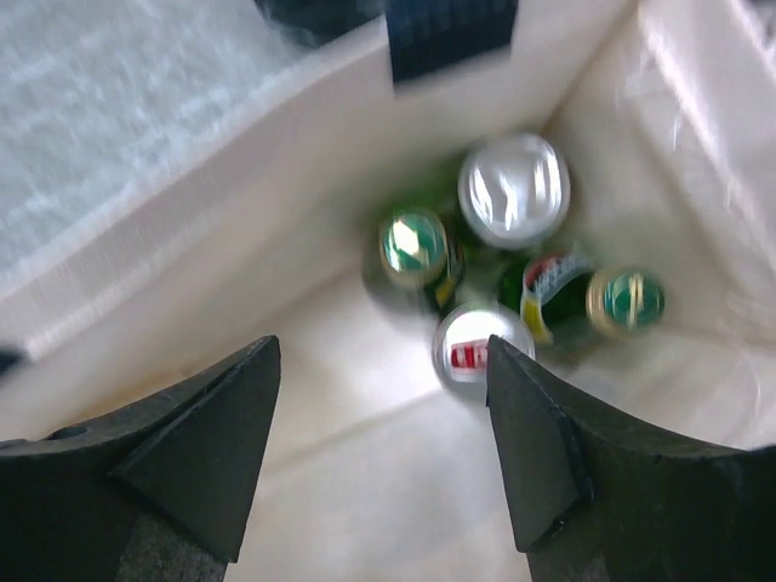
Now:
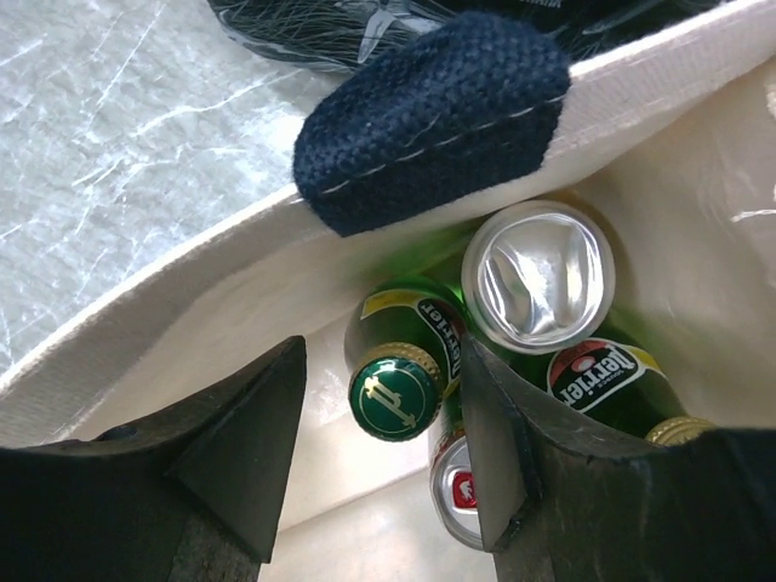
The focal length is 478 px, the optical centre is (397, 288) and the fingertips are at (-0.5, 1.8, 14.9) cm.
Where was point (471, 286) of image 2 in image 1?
[465, 198]
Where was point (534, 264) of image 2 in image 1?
[511, 179]
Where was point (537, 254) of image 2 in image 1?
[513, 172]
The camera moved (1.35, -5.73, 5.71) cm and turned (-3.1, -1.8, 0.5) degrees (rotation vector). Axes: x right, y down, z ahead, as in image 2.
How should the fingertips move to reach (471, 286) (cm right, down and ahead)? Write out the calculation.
Same point in image 1: (465, 198)
Lens distortion: small
Corrected for the turn = (465, 198) rotated by (3.1, 1.8, -0.5) degrees = (480, 170)
Disparity in y = 170 - 286 = -116 px
Pixels from centre = 170 - 288 = -118 px
Depth = (focal length * move down - pixels from centre * move ahead) / disparity = (478 * (-5.73) - (-118) * 5.71) / (-116) = (-2738.94 - (-673.78)) / (-116) = -2065.16 / (-116) = 17.8 cm
Right of the camera = (x - centre x) * depth / focal length = (471 - 397) * 17.8 / 478 = 2.8 cm
Down from the camera = (y - centre y) * depth / focal length = (286 - 288) * 17.8 / 478 = -0.1 cm
Offset = (right, down, depth) - fingertips = (2.8, -0.1, 17.8) - (-0.5, 1.8, 14.9) = (3.3, -1.9, 2.9) cm
Between the fingers? no
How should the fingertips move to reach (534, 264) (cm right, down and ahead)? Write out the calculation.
Same point in image 1: (511, 179)
Lens distortion: small
Corrected for the turn = (511, 179) rotated by (3.1, 1.8, -0.5) degrees = (528, 149)
Disparity in y = 149 - 264 = -115 px
Pixels from centre = 149 - 288 = -139 px
Depth = (focal length * move down - pixels from centre * move ahead) / disparity = (478 * (-5.73) - (-139) * 5.71) / (-115) = (-2738.94 - (-793.69)) / (-115) = -1945.25 / (-115) = 16.9 cm
Right of the camera = (x - centre x) * depth / focal length = (534 - 397) * 16.9 / 478 = 4.8 cm
Down from the camera = (y - centre y) * depth / focal length = (264 - 288) * 16.9 / 478 = -0.8 cm
Offset = (right, down, depth) - fingertips = (4.8, -0.8, 16.9) - (-0.5, 1.8, 14.9) = (5.3, -2.6, 2.0) cm
Between the fingers? no
